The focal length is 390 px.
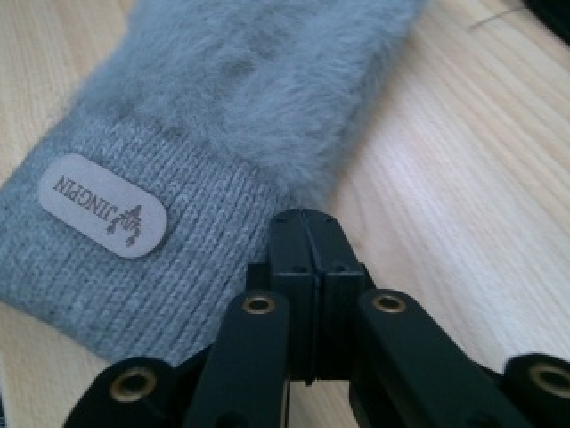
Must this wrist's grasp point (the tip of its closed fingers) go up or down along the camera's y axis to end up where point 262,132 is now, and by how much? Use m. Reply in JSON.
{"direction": "up", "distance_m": 0.034}

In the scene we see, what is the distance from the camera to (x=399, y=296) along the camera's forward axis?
71 mm

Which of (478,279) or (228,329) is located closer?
(228,329)

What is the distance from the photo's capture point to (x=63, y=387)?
4.42 inches

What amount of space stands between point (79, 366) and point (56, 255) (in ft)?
0.114

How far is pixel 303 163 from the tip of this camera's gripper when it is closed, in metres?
0.022

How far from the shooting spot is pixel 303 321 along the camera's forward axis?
76mm

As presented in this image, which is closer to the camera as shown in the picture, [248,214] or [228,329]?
[228,329]

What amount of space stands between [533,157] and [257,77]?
98mm

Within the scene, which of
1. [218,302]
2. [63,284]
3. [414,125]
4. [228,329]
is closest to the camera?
[228,329]

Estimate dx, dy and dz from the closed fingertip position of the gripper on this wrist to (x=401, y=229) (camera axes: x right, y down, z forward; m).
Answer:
(0.033, -0.002, 0.011)

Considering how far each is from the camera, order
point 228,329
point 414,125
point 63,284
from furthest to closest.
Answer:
1. point 414,125
2. point 63,284
3. point 228,329

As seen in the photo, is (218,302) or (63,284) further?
(63,284)

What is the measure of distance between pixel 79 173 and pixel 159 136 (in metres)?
0.029

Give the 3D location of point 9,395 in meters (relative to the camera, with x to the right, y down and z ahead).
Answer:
(-0.083, 0.055, 0.113)

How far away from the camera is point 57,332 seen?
11.8 centimetres

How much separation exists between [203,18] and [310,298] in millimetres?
122

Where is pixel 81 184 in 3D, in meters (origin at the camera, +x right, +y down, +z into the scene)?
(-0.068, -0.010, 0.126)

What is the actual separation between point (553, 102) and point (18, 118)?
200 mm

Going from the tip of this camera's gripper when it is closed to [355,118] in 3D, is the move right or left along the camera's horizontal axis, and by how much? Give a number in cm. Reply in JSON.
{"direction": "right", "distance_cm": 2.0}

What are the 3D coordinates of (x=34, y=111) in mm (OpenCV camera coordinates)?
(-101, -41, 151)

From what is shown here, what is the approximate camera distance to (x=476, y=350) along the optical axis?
4.33 inches

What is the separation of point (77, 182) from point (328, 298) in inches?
3.80

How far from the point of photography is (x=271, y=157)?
4.80 inches

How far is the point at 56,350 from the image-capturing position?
11.6cm

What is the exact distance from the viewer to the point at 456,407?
48mm

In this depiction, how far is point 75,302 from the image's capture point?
0.377 feet
